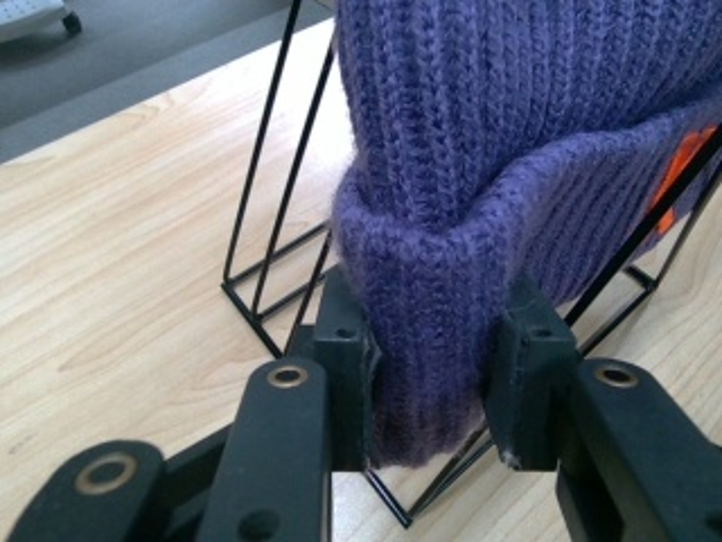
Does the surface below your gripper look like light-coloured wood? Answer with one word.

Yes

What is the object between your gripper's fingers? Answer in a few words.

A purple knitted beanie

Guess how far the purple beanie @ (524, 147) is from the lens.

It's 7.7 centimetres away.

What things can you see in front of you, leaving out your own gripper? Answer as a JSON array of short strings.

["purple knitted beanie", "black wire frame", "light wooden table", "grey floor", "caster wheel"]

